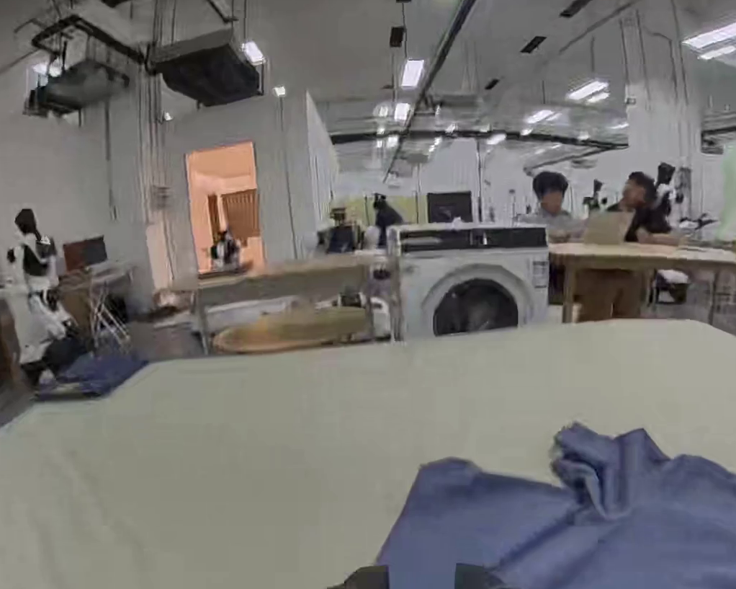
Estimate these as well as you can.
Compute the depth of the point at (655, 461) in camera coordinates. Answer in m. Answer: That's 0.384 m.
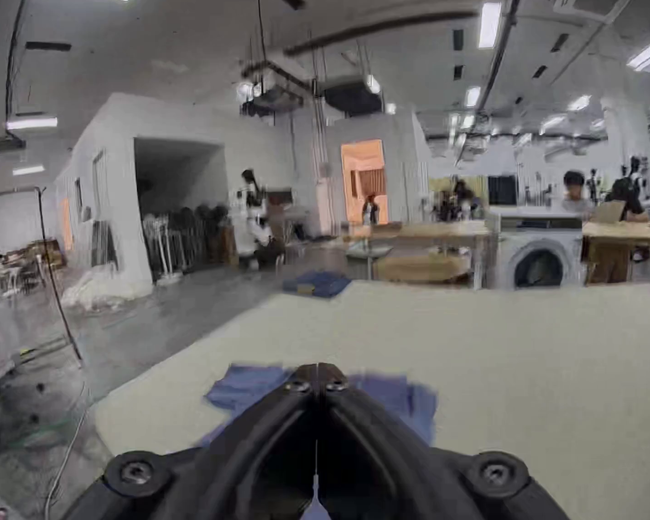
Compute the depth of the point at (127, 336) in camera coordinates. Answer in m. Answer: That's 1.940 m.
